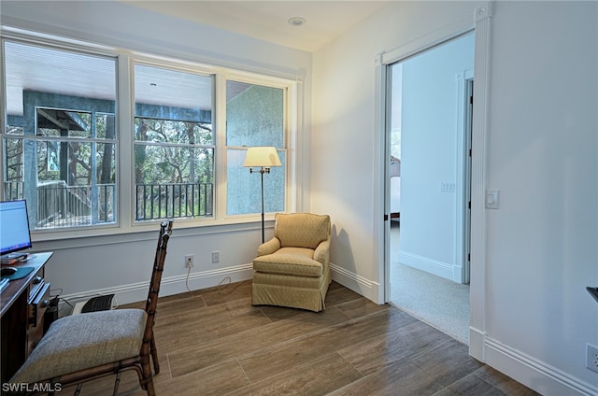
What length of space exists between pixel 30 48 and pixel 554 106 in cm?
395

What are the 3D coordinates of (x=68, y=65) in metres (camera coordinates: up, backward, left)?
(1.20, -2.71, 2.10)

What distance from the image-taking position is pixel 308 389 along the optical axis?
5.83ft

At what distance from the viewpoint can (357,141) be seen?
3178 millimetres

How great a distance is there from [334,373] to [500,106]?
2.04 metres

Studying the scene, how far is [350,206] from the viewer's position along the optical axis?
3.31 meters

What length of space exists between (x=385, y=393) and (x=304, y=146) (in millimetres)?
2817

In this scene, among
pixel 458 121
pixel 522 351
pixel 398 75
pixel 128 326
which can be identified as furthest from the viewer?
pixel 398 75

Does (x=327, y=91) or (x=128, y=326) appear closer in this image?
(x=128, y=326)

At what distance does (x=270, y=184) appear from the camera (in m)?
3.82

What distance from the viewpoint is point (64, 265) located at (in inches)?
106

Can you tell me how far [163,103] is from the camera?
3.16 m

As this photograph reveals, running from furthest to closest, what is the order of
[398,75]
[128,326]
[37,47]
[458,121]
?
1. [398,75]
2. [458,121]
3. [37,47]
4. [128,326]

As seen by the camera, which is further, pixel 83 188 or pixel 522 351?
pixel 83 188

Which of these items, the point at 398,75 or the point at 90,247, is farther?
the point at 398,75

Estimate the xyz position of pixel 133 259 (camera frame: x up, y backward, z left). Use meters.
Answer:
(-0.61, -2.98, 1.66)

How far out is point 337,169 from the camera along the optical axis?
3.49 m

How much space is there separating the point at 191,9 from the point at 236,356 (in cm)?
311

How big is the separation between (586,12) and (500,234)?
1295mm

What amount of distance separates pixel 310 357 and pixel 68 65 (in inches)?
128

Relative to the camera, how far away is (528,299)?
1.84 meters

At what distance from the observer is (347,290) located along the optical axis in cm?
332

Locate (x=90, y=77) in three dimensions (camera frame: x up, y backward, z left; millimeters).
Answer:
(1139, -2797, 1965)
